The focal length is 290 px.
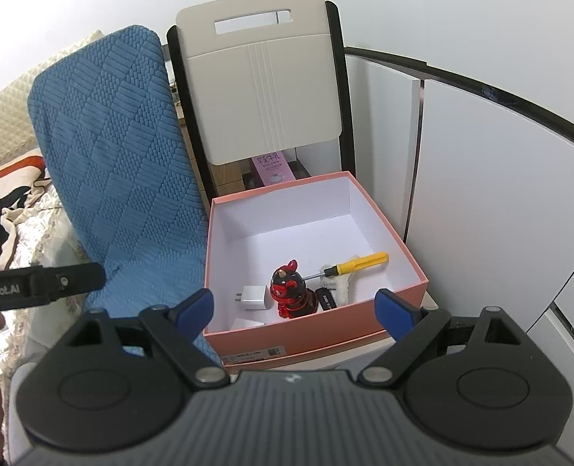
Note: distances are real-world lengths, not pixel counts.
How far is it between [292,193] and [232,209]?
0.127 meters

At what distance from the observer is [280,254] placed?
23.18 inches

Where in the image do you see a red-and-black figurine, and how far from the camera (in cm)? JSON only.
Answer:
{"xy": [290, 294], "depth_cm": 42.6}

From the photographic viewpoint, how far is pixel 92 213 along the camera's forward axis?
0.484m

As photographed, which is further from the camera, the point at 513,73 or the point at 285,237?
the point at 285,237

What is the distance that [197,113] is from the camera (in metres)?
0.449

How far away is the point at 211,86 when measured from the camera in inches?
16.83

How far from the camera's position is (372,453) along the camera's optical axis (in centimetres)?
3.7

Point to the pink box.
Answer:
[398,243]

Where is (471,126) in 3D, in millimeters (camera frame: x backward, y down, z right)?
(-328, -156, 271)

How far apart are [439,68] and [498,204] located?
9.10 inches

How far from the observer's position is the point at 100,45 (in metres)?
0.329

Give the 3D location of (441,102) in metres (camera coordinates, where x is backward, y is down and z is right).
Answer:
(-0.370, -0.209, 0.247)

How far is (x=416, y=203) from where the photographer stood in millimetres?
523

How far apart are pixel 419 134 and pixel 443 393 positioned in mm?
500

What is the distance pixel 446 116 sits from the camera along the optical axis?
1.214ft

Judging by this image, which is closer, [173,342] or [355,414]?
[355,414]

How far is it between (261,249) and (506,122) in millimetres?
504
